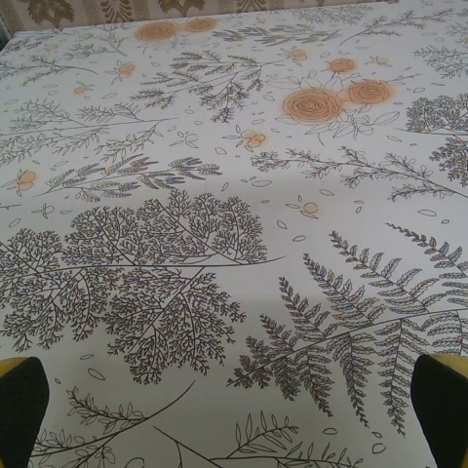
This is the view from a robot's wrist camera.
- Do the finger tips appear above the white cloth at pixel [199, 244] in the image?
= no
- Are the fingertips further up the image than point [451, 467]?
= yes
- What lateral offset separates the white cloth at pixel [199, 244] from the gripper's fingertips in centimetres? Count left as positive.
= 1.4
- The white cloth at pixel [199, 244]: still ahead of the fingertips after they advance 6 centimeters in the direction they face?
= yes
